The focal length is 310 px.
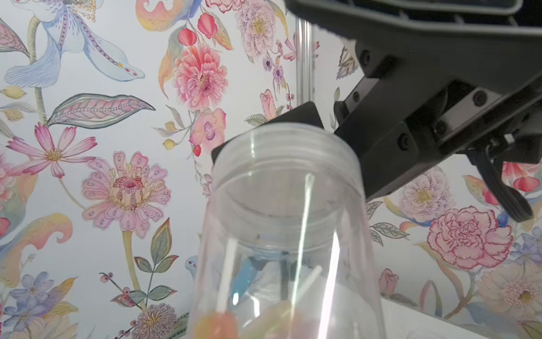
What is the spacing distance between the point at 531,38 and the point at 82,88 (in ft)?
1.892

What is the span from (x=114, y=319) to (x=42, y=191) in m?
0.240

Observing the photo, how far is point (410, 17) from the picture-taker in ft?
0.278

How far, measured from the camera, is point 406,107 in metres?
0.135

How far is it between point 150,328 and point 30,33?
1.641 feet

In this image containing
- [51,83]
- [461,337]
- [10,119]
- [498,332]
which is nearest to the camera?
[10,119]

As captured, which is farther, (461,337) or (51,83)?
(461,337)

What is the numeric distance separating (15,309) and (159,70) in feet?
1.388

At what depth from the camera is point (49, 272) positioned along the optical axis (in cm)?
49.0

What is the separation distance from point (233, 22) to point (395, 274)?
2.250 feet

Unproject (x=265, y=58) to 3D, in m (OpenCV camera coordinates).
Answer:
(-0.011, -0.255, 0.806)

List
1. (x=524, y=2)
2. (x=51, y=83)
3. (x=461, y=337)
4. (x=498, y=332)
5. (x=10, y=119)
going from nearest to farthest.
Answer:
(x=524, y=2), (x=10, y=119), (x=51, y=83), (x=461, y=337), (x=498, y=332)

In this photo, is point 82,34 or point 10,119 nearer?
point 10,119

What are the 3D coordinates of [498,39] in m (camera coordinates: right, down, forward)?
(0.060, -0.031, 0.081)

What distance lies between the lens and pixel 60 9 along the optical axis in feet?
1.636

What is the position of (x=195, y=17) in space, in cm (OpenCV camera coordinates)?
(-14.9, -28.3, 66.2)

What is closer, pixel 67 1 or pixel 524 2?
pixel 524 2

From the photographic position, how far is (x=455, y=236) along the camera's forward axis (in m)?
0.668

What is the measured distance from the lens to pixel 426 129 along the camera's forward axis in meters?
0.138

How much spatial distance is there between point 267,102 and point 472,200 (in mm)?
517

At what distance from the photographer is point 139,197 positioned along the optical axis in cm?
59.0

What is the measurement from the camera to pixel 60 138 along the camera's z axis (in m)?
0.501

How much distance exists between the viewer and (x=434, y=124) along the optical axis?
5.34 inches
